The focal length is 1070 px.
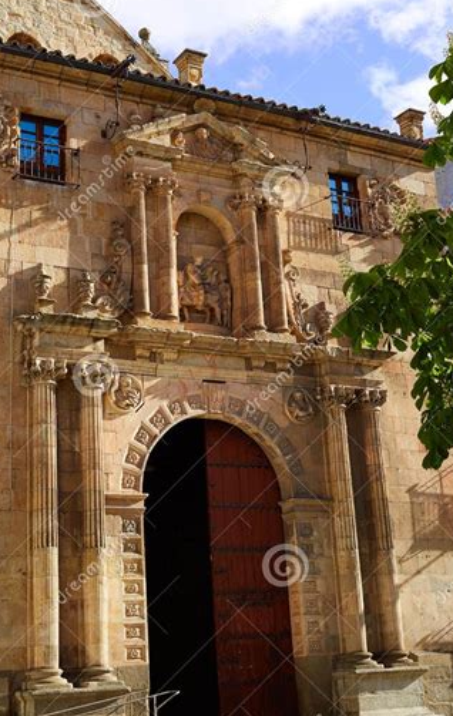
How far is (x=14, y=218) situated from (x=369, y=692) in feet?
29.1

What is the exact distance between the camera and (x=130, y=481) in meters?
15.6

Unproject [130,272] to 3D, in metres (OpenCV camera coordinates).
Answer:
(-1.49, -1.32, 16.44)

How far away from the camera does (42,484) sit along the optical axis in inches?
567

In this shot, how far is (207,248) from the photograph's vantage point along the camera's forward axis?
58.1 feet

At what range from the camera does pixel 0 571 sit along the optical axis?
14.2 m

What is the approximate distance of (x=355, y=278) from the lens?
8.68 meters

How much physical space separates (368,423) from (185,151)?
5.44 meters

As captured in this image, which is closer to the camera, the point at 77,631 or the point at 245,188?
the point at 77,631

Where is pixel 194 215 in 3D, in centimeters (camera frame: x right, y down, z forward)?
(-54, -239, 1776)

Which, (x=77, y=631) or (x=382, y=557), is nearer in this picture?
(x=77, y=631)

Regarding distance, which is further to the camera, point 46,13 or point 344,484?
point 46,13

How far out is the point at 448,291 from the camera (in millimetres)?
8814

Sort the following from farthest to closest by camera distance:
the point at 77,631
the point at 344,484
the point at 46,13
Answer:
the point at 46,13 > the point at 344,484 > the point at 77,631

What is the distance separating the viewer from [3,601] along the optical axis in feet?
46.4

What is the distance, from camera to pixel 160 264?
16620 mm

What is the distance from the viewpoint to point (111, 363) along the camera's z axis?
1573 centimetres

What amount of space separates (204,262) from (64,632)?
250 inches

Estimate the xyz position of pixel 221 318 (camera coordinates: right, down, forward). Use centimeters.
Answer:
(-8, -65, 1742)

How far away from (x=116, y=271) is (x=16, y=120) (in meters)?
2.76

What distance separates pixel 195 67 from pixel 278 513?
866 centimetres

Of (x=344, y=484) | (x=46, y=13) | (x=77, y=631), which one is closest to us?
(x=77, y=631)

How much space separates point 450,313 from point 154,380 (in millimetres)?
8377
